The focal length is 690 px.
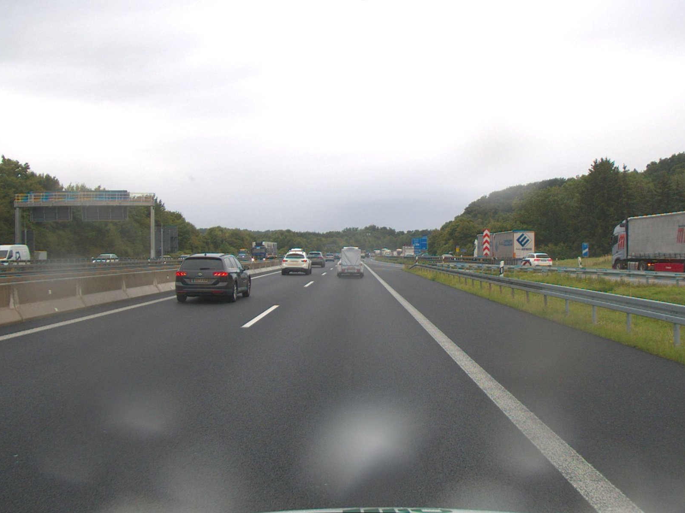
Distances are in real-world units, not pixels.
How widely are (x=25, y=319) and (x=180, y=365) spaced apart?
7151 mm

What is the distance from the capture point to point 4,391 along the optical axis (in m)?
7.78

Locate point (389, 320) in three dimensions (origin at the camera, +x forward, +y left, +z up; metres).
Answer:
(15.87, -1.09, -1.40)

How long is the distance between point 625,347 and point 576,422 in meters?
5.85

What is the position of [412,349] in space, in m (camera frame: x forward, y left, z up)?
(11.10, -1.13, -1.43)

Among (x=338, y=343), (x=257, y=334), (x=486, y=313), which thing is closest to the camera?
(x=338, y=343)

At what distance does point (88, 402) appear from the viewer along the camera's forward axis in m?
7.19

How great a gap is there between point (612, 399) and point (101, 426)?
17.0 ft

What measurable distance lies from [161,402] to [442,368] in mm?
3803

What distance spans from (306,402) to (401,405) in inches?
39.3

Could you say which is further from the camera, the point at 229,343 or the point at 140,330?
the point at 140,330

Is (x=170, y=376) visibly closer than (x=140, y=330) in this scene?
Yes

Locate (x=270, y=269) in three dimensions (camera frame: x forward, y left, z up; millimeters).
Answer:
(58376, 6020, -1003)

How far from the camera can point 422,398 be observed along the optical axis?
7385 millimetres

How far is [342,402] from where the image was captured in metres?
7.18

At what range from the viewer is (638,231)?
49.5 metres

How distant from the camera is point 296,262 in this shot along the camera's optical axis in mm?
48346

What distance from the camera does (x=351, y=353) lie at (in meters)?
10.7

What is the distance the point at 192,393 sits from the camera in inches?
302

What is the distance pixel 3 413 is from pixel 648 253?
48.1m

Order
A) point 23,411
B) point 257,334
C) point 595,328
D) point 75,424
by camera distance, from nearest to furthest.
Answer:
point 75,424
point 23,411
point 257,334
point 595,328

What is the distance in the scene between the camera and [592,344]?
12.0 metres

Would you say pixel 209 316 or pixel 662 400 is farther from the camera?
pixel 209 316
